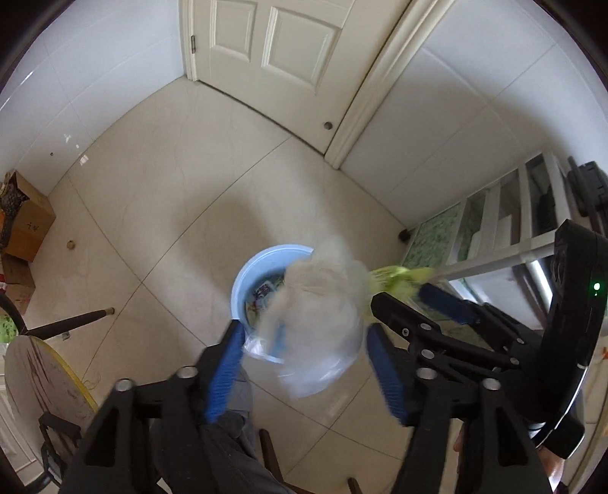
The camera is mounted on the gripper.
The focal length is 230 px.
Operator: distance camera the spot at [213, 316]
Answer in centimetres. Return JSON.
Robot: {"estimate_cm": 63.5}
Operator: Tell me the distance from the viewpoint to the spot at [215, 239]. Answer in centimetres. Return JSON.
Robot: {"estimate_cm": 67.9}
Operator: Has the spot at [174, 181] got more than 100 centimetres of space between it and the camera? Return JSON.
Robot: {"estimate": false}
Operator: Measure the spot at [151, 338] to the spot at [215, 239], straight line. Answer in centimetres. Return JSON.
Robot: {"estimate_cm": 37.2}
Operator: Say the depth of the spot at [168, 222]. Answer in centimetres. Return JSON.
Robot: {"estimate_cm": 65.7}
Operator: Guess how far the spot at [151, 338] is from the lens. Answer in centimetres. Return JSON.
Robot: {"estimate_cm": 57.9}
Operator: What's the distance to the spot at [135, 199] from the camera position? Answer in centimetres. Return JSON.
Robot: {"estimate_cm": 64.2}
